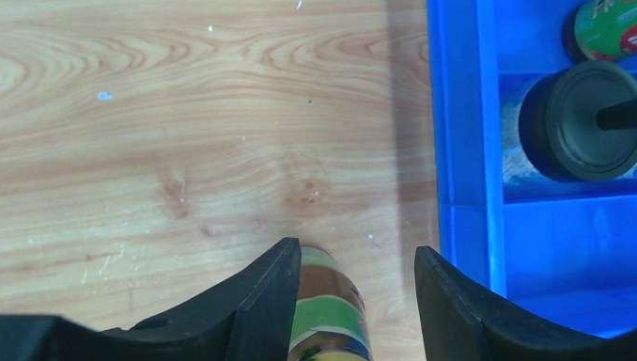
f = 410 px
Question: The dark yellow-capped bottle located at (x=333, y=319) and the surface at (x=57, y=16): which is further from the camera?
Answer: The surface at (x=57, y=16).

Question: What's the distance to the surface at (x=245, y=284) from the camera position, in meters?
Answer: 0.100 meters.

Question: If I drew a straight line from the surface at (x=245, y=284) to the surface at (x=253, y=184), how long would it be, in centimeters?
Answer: 19.4 centimeters.

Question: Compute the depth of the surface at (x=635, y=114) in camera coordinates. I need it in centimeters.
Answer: 16.4 centimeters.

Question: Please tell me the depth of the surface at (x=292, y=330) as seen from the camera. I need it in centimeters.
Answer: 13.6 centimeters.

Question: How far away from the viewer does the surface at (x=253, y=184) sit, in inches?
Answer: 11.5 inches.

